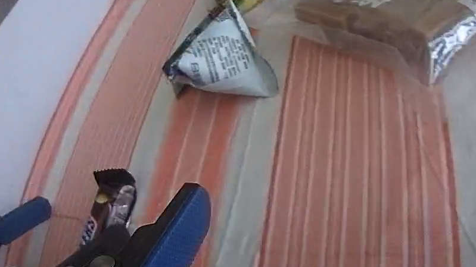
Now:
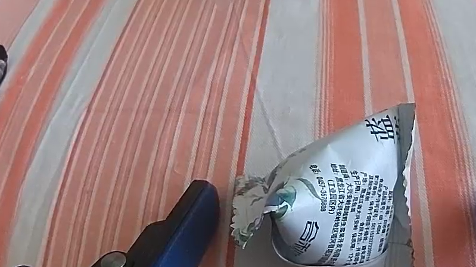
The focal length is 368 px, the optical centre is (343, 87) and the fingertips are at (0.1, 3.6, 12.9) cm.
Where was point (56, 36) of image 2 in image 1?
[189, 153]
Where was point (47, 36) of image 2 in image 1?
[177, 152]
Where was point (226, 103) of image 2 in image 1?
[430, 242]
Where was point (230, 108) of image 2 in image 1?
[436, 247]
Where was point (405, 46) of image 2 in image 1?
out of view
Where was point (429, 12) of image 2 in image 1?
out of view
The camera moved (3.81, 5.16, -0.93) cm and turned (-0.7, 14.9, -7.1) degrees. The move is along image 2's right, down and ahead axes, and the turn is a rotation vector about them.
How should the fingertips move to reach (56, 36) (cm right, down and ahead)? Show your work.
Match in image 1: (189, 153)
Lens distortion: too large to triangulate
Depth ~ 17.2 cm
Right of the camera ~ -17.4 cm
Down from the camera ~ -3.1 cm
From the fingertips = (right, down, depth) - fingertips = (-17.4, -3.1, 17.2) - (0.1, 3.6, 12.9) = (-17.5, -6.7, 4.3) cm
Is that point where the fingertips would close? no
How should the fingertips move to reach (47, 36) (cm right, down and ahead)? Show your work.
Match in image 1: (177, 152)
Lens distortion: too large to triangulate
Depth ~ 17.3 cm
Right of the camera ~ -18.4 cm
Down from the camera ~ -3.1 cm
From the fingertips = (right, down, depth) - fingertips = (-18.4, -3.1, 17.3) - (0.1, 3.6, 12.9) = (-18.5, -6.7, 4.4) cm
Is that point where the fingertips would close? no
